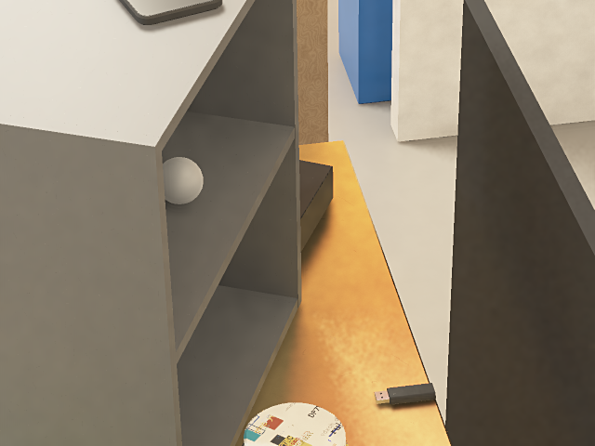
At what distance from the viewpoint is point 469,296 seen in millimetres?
2092

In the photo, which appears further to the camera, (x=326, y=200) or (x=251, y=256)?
(x=326, y=200)

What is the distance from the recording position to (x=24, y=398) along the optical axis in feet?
4.803

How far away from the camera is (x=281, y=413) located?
1.457 m

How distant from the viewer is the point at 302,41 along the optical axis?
6.930 feet

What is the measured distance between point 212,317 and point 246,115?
20.8 cm

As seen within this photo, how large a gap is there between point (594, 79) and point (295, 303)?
1452 mm

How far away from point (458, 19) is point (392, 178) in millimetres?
278

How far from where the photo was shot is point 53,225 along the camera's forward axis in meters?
1.350

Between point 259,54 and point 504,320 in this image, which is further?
point 504,320

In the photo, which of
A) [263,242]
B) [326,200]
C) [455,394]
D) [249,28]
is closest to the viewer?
[249,28]

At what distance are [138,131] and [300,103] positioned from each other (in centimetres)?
87.3

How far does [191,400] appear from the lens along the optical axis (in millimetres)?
1658

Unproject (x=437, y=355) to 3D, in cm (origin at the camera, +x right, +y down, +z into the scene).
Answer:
(20.1, 19.0, 265.6)

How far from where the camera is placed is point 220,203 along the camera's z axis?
156.5 cm

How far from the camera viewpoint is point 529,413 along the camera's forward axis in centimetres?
187.6

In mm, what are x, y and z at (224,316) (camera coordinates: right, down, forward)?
(-69, 89, 1755)
